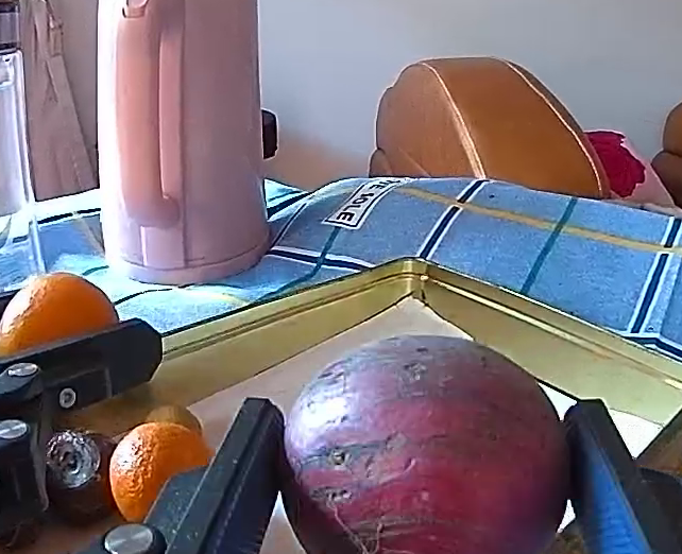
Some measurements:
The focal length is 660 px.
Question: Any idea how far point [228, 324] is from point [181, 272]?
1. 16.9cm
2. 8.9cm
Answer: 1

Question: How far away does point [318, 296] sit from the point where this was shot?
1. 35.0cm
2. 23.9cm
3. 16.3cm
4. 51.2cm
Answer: 1

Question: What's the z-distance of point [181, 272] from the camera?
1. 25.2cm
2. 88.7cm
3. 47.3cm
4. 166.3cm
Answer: 3

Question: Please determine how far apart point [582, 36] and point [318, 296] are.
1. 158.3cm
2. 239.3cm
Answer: 2

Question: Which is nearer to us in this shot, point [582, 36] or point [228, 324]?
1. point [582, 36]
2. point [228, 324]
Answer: 2

